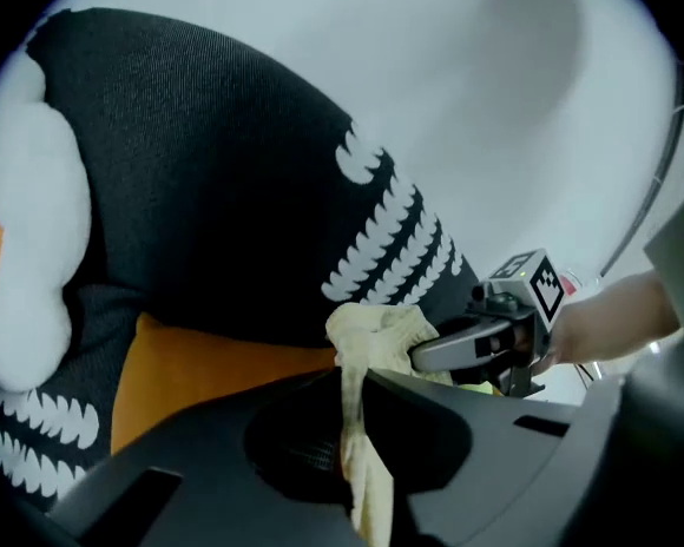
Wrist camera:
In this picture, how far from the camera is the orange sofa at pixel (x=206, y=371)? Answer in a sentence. The distance from the camera to the orange sofa at pixel (x=206, y=371) is 0.116 metres.
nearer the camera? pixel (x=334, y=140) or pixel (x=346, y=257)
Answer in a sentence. Comparing how far pixel (x=334, y=140) and pixel (x=346, y=257) are from the camera, the nearer is pixel (x=334, y=140).
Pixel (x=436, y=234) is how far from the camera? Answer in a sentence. The estimated depth of pixel (x=436, y=234) from the camera is 0.241 metres.
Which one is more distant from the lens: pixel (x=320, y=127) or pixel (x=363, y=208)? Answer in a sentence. Of pixel (x=320, y=127) and pixel (x=363, y=208), the more remote from the camera is pixel (x=363, y=208).
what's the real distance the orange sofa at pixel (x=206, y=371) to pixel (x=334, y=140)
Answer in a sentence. Going straight from the orange sofa at pixel (x=206, y=371) to pixel (x=334, y=140) covers 0.228 metres.
